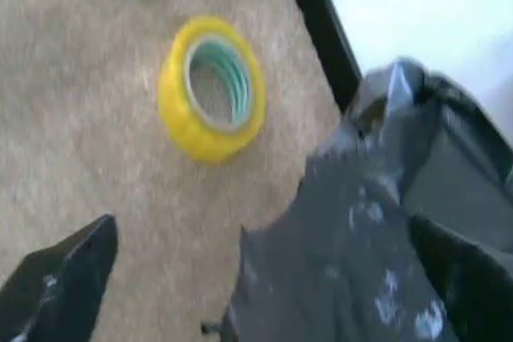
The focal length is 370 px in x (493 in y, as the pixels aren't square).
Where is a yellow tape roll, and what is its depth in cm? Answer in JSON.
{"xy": [207, 39], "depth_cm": 43.3}
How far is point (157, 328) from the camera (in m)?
0.37
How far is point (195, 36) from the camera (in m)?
0.43
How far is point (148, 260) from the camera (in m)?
0.39
